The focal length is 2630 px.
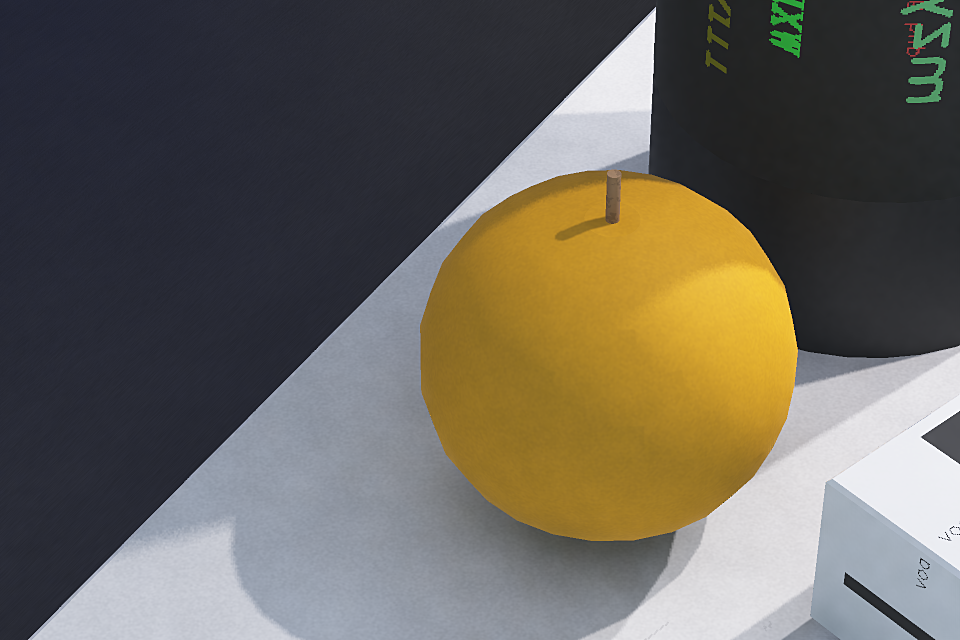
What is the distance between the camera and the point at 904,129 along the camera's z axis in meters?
0.494

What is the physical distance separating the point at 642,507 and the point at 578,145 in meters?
0.143

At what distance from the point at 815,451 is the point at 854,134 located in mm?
63

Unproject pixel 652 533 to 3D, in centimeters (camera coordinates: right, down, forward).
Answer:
(3.1, 3.9, 47.5)

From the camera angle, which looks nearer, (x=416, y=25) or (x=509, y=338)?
(x=509, y=338)

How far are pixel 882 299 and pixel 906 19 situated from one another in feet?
0.219

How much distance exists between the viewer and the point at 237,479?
506 millimetres

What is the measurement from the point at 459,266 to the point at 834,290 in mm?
90

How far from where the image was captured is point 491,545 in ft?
1.615

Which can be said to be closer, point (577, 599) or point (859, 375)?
point (577, 599)

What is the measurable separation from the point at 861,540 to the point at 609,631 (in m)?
0.051

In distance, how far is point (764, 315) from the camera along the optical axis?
18.26 inches

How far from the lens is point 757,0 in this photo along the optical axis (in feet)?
1.600

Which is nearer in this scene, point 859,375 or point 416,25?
point 859,375

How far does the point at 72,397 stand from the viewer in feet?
4.776

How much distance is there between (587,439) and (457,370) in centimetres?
2.7

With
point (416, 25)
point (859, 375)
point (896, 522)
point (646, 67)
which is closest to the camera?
point (896, 522)

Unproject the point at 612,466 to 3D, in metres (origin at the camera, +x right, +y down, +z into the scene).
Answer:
(0.023, 0.025, 0.455)

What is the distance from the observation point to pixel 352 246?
1.556 m

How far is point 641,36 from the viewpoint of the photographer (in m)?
0.619

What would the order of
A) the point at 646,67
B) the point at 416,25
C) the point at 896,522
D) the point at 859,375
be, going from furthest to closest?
the point at 416,25, the point at 646,67, the point at 859,375, the point at 896,522

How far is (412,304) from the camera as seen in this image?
0.545 m

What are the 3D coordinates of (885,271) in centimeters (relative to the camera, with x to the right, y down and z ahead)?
(8.0, -1.0, 51.7)
